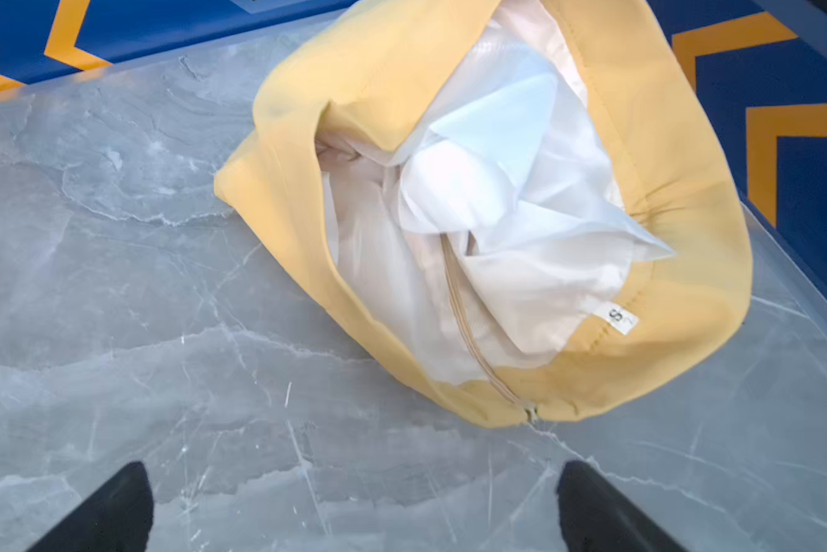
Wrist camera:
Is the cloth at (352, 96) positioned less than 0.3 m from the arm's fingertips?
Yes.

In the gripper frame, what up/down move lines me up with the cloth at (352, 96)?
Up 0.054 m.

